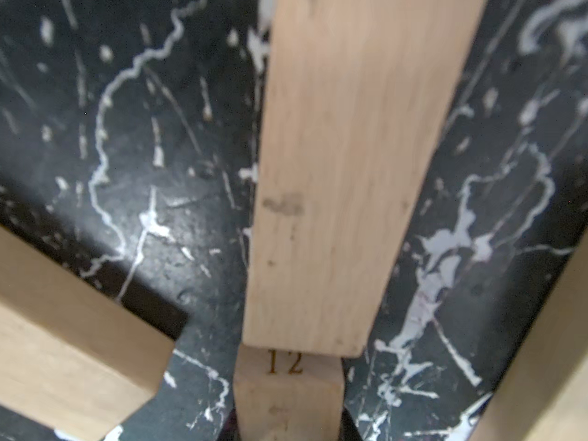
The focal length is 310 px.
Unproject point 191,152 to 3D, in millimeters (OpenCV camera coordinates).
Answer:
(-19, -12, 60)

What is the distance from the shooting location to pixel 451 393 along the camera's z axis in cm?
8.9

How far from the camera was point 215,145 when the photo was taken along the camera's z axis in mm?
59

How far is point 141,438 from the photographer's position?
0.096 m

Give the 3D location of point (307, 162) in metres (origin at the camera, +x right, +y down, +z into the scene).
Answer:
(0.002, -0.008, 0.046)

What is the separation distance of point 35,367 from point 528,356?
11.4 cm

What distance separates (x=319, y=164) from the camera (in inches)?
1.84

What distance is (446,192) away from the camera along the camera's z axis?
0.209ft

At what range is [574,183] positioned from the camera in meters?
0.063

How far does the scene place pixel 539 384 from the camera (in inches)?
2.86

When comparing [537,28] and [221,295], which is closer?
[537,28]

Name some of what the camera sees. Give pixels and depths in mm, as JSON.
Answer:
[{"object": "tan block", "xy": [288, 426], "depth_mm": 70}]

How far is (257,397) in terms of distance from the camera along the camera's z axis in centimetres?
6.6

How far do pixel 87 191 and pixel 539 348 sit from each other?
10.8 centimetres

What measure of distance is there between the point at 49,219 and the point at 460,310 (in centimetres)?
9.5

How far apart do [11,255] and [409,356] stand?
0.094m
